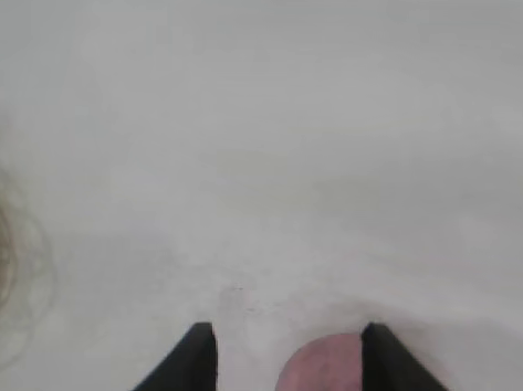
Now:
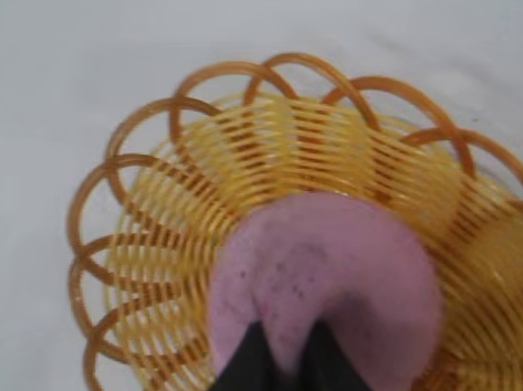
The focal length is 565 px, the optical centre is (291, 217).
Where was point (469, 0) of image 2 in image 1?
[111, 104]
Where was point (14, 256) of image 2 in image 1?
out of view
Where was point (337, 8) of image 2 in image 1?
[42, 127]
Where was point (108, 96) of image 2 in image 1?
out of view
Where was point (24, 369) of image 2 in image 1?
out of view
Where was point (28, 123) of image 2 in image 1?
out of view
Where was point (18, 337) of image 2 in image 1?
out of view
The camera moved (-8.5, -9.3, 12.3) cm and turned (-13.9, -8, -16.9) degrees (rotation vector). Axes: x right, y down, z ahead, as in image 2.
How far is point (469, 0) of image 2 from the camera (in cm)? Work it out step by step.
In image 1: (111, 104)
Lens distortion: small
With the camera's turn undone = (111, 104) rotated by (13.9, 8, 16.9) degrees = (245, -82)
Disparity in x = 245 − 469 = -224 px
Pixels from centre = 245 − 291 = -46 px
Depth = (focal length × move right − pixels from centre × move ahead) / disparity = (565 × (-8.5) − (-46) × 12.3) / (-224) = (-4802.5 − (-565.8)) / (-224) = -4236.7 / (-224) = 18.9 cm
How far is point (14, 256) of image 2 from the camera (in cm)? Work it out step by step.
In image 1: out of view, so can't triangulate
Depth by eye ≈ 22.9 cm
